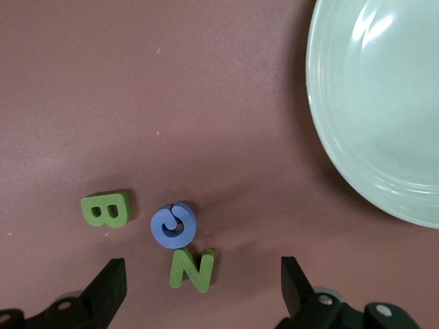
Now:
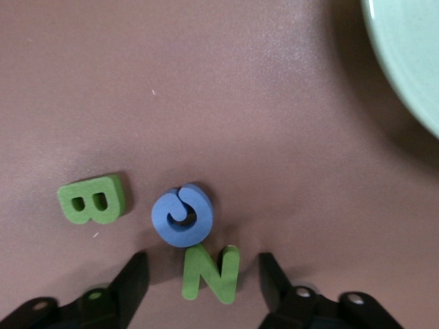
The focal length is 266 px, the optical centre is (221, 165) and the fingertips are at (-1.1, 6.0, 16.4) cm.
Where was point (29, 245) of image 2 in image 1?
[55, 239]
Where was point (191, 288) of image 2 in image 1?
[176, 279]
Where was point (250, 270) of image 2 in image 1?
[222, 269]
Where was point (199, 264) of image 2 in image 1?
[183, 262]
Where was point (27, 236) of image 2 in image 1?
[54, 232]
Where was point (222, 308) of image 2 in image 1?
[199, 295]
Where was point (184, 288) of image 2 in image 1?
[171, 279]
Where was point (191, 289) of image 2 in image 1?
[176, 280]
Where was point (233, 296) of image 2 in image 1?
[207, 287]
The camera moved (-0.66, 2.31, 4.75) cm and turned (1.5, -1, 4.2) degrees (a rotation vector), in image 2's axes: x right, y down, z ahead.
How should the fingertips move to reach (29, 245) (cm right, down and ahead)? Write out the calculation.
Same point in image 1: (55, 239)
Lens distortion: small
Without the rotation = (55, 239) rotated by (-1.5, 1, -4.2) degrees = (66, 258)
Disparity in x = 66 - 29 = 37 px
Pixels from centre = 66 - 221 = -155 px
Depth = (focal length × move right - pixels from centre × move ahead) / disparity = (266 × (-0.66) - (-155) × 4.75) / 37 = (-175.56 - (-736.25)) / 37 = 560.69 / 37 = 15.2 cm
Right of the camera = (x - centre x) × depth / focal length = (29 - 221) × 15.2 / 266 = -11.0 cm
Down from the camera = (y - centre y) × depth / focal length = (245 - 165) × 15.2 / 266 = 4.6 cm
Offset = (right, down, depth) - fingertips = (-11.0, 4.6, 15.2) - (-1.1, 6.0, 16.4) = (-9.9, -1.4, -1.2) cm
Between the fingers? no
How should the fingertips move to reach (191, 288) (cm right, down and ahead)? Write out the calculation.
Same point in image 1: (176, 279)
Lens distortion: small
Without the rotation = (176, 279) rotated by (-1.5, 1, -4.2) degrees = (189, 290)
Disparity in x = 189 - 191 = -2 px, too small to triangulate
Depth ≈ 14.4 cm
Right of the camera = (x - centre x) × depth / focal length = (191 - 221) × 14.4 / 266 = -1.6 cm
Down from the camera = (y - centre y) × depth / focal length = (288 - 165) × 14.4 / 266 = 6.7 cm
Offset = (right, down, depth) - fingertips = (-1.6, 6.7, 14.4) - (-1.1, 6.0, 16.4) = (-0.5, 0.7, -2.0) cm
Between the fingers? yes
